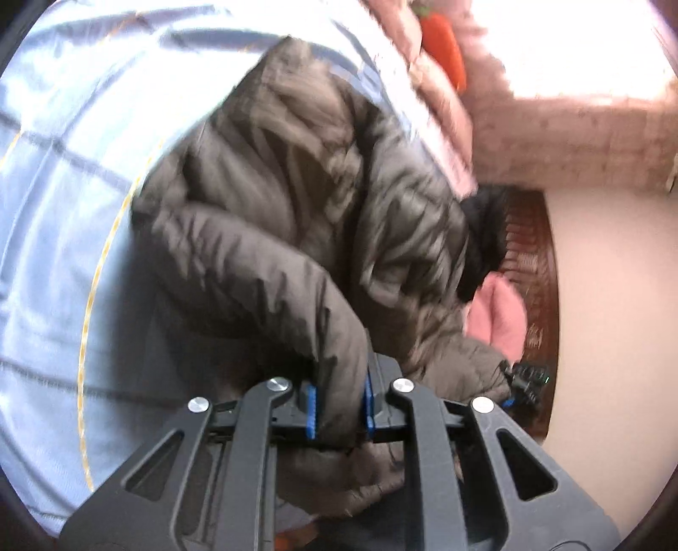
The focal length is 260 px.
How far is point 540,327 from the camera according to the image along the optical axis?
128.7 cm

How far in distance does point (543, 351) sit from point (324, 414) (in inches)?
69.35

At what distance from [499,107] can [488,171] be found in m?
0.55

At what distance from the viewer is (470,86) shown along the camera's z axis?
106.2cm

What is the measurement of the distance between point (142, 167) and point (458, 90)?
1.46m

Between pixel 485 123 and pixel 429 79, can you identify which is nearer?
pixel 429 79

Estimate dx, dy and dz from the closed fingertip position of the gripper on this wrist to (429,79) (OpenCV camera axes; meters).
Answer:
(0.354, -0.794, 0.649)

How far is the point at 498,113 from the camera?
1.16 m

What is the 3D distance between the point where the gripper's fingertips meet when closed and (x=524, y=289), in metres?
1.81

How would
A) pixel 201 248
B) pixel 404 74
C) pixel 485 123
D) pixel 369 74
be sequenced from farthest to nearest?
pixel 485 123, pixel 404 74, pixel 369 74, pixel 201 248

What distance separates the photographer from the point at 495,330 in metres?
1.07

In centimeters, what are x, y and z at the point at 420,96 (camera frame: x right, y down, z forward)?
(31.8, -68.5, 82.0)

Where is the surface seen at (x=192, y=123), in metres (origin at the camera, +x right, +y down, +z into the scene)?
(-0.149, -0.151, 0.203)

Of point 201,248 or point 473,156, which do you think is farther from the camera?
point 473,156

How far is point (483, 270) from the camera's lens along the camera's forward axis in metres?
0.80

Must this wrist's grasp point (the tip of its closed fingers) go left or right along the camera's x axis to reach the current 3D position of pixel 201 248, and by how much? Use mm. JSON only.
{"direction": "left", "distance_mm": 62}

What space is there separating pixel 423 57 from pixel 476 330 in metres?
1.27

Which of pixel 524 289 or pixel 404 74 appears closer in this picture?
pixel 404 74

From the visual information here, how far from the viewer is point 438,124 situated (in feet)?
3.14

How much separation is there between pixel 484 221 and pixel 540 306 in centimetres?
110.0

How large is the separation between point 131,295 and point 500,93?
1744mm

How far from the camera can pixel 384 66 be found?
1.774ft

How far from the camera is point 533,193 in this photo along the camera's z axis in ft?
5.19

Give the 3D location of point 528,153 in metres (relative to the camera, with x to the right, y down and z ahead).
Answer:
(1.304, -0.825, 1.322)

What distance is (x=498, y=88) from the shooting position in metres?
1.00

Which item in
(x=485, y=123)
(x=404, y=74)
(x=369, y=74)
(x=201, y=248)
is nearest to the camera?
(x=201, y=248)
